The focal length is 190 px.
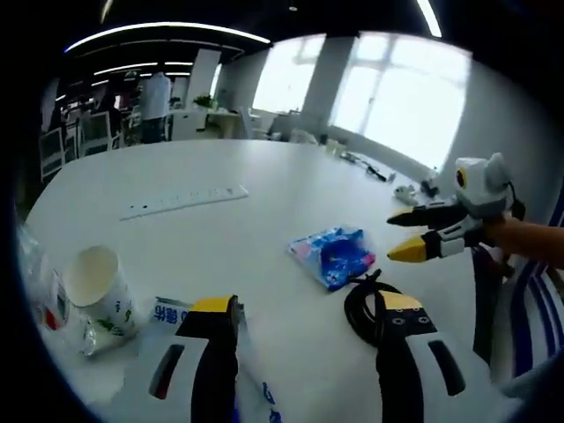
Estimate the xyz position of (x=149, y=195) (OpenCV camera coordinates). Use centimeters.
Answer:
(-32.7, -4.8, 30.6)

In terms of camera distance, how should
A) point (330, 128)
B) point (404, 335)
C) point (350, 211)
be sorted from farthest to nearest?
1. point (330, 128)
2. point (350, 211)
3. point (404, 335)

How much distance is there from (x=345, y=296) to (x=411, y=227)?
1.334 feet

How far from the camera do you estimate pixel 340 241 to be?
305 millimetres

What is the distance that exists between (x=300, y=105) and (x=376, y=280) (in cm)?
329.8

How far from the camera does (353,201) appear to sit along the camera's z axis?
558 mm

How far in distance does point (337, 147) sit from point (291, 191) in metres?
0.878

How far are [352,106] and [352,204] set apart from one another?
7.669 ft

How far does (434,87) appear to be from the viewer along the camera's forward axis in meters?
1.367

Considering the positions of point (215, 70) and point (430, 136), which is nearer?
point (430, 136)

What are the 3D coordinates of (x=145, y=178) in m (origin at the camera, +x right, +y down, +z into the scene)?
(-0.402, -0.101, 0.355)

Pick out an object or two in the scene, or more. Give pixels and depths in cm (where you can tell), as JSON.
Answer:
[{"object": "black cable coil", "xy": [363, 305]}, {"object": "paper cup", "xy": [99, 291]}, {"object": "blue tissue pack", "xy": [333, 256], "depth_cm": 29.3}, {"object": "white table", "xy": [264, 194], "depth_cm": 44.2}]

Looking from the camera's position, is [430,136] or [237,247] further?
[430,136]

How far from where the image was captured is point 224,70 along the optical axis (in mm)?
4017

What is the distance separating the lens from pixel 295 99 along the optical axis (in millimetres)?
2885

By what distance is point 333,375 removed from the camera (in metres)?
0.141

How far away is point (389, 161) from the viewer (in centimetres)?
206.0

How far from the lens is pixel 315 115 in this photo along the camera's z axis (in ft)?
8.575
